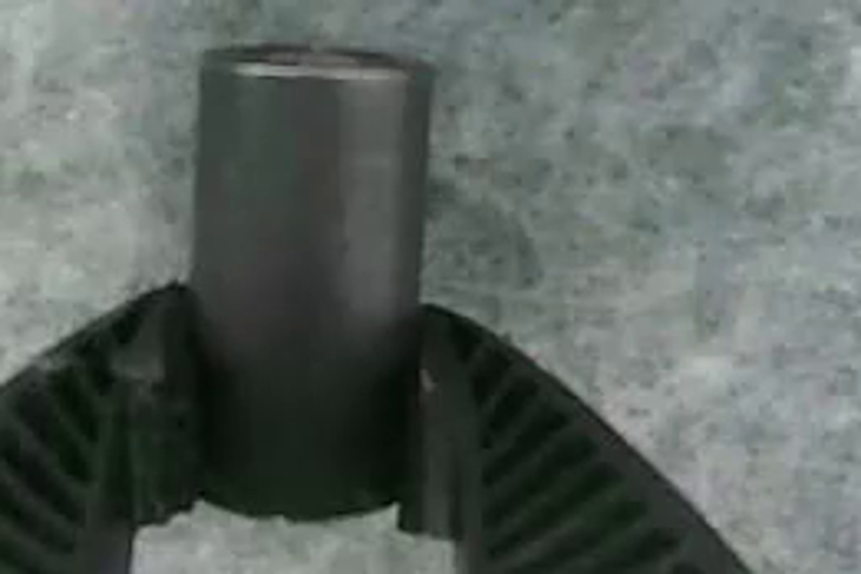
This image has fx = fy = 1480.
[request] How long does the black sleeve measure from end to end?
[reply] 0.037 meters
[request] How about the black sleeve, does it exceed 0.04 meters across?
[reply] nope
